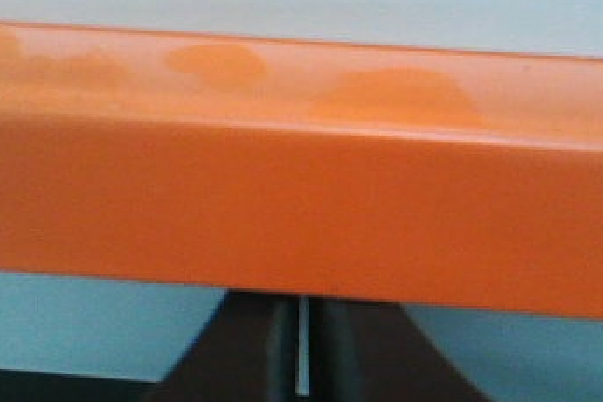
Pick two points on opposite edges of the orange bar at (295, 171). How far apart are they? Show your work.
True span ≈ 3.0 cm
Edge pixels: (288, 290), (303, 42)
Span in the image = sqrt((303 - 288)^2 + (290 - 42)^2) = 248 px
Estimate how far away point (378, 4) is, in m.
0.106
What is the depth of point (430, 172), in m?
0.090
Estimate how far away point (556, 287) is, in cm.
9.4
